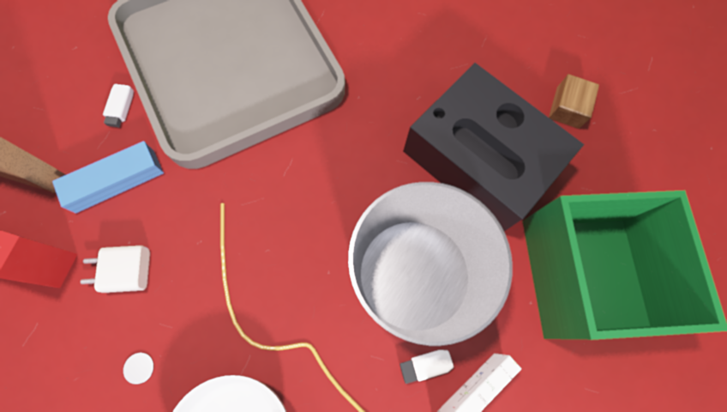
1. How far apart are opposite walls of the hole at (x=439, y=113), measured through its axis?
1.2 centimeters
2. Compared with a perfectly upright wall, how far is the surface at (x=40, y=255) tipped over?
0°
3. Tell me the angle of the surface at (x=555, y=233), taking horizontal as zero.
90°
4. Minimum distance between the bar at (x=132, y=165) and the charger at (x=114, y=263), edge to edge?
5.3 centimeters
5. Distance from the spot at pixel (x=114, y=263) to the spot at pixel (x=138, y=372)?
9.9 centimeters
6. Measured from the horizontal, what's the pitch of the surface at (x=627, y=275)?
0°
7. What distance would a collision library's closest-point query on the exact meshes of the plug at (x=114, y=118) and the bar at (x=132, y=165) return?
4.0 centimeters
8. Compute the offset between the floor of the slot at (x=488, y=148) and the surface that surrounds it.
1.8 centimeters
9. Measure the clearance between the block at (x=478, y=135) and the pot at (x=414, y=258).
3.3 centimeters
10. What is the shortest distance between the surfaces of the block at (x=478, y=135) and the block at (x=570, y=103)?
4.2 centimeters
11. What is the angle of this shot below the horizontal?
72°
